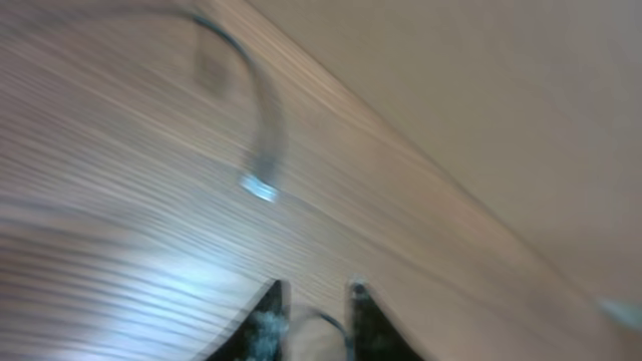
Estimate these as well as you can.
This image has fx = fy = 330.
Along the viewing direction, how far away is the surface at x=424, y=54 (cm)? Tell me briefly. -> The surface at x=424, y=54 is at a depth of 34.5cm.
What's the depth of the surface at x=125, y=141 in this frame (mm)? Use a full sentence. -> Looking through the camera, the surface at x=125, y=141 is about 242mm away.
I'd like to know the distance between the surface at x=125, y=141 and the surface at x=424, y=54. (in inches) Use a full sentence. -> In the real scene, the surface at x=125, y=141 and the surface at x=424, y=54 are separated by 11.6in, point to point.
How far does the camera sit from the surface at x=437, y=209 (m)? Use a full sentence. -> Relative to the camera, the surface at x=437, y=209 sits at a depth of 0.487m.
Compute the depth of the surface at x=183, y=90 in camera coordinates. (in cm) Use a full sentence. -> Looking through the camera, the surface at x=183, y=90 is about 27.7cm away.
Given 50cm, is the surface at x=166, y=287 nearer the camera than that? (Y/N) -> Y
